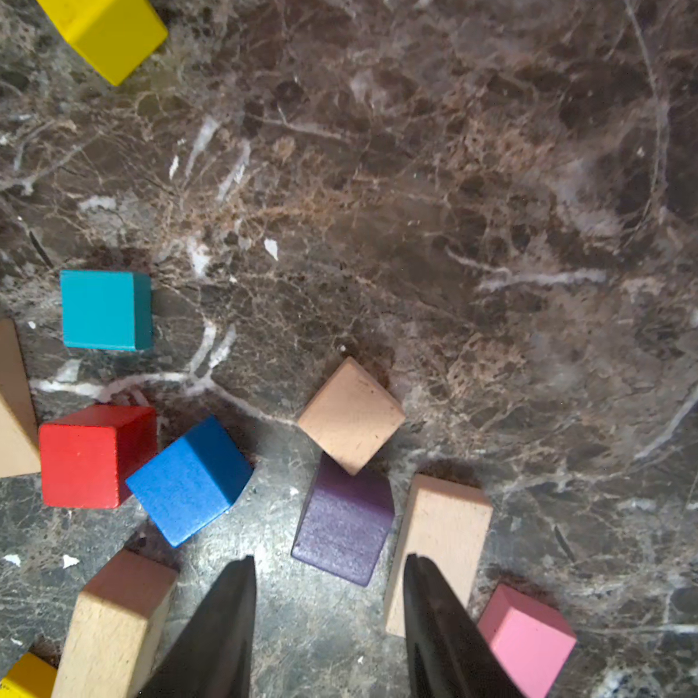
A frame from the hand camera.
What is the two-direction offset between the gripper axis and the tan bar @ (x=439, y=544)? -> Right: 1.7 in / down: 1.6 in
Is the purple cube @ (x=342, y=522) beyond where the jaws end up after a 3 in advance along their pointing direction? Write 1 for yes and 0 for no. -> 0
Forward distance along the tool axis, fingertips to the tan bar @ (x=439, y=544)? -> ~1.7 in
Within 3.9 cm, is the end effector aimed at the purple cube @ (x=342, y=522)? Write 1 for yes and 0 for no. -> 1
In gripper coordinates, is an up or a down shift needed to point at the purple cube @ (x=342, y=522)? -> Down
